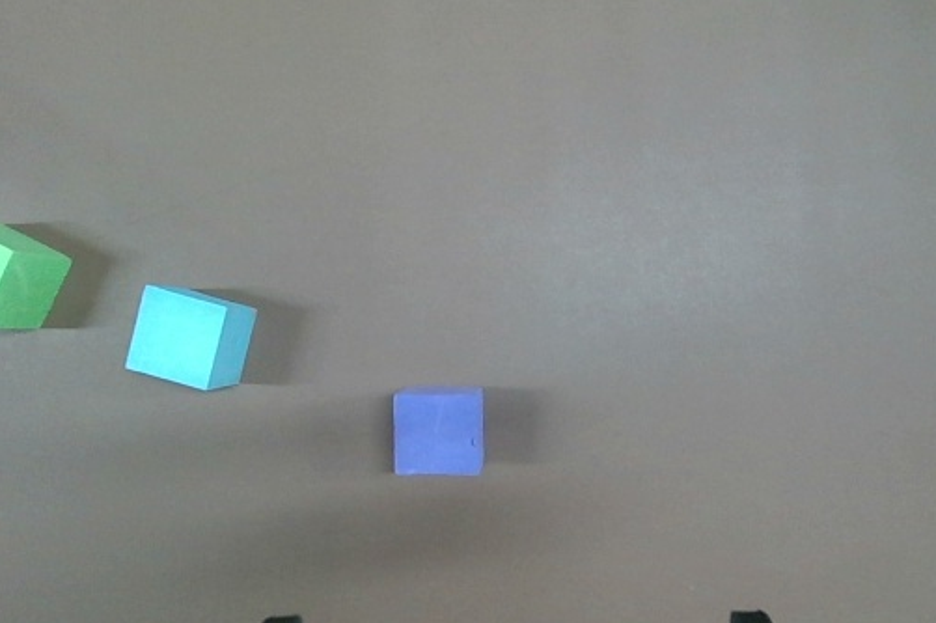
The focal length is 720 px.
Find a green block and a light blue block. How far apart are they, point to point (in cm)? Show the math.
Green block: pixel (13, 273), depth ≈ 50.6 cm
Light blue block: pixel (192, 336), depth ≈ 50.2 cm
Difference across the image ≈ 13.8 cm
Depth difference = 50.6 - 50.2 = 0.4 cm
Distance = √(difference across the image² + depth difference²) = √(13.8² + 0.4²) = 13.8 cm
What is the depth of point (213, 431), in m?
0.57
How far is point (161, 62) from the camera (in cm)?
55.1
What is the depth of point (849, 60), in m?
0.56
